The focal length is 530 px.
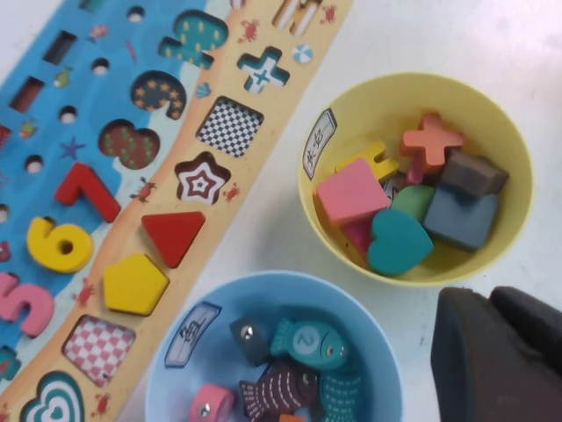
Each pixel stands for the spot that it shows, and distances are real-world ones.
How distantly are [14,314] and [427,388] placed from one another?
226mm

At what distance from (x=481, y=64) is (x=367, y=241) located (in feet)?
0.467

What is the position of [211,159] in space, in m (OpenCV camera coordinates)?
(-0.044, -0.035, 0.329)

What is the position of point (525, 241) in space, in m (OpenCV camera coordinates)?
(0.136, 0.014, 0.301)

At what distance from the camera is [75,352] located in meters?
0.294

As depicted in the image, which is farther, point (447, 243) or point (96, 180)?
point (96, 180)

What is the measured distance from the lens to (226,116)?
13.32 inches

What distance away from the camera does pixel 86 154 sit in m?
0.333

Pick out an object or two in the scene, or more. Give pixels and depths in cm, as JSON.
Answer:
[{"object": "yellow bowl", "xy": [505, 132], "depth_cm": 27.4}, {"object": "yellow pentagon", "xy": [133, 284], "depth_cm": 29.9}, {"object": "light blue bowl", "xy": [219, 294], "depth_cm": 25.8}, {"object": "red triangle", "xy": [172, 236], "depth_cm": 31.0}]

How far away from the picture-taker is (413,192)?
0.978ft

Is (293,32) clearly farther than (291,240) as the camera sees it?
Yes

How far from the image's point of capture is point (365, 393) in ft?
0.876

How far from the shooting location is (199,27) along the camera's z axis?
0.361 metres

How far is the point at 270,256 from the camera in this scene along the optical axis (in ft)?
1.013

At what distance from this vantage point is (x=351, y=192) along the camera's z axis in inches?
11.41

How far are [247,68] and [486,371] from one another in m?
0.300

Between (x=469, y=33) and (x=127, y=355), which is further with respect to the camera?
(x=469, y=33)

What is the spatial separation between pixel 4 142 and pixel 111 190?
0.079 meters
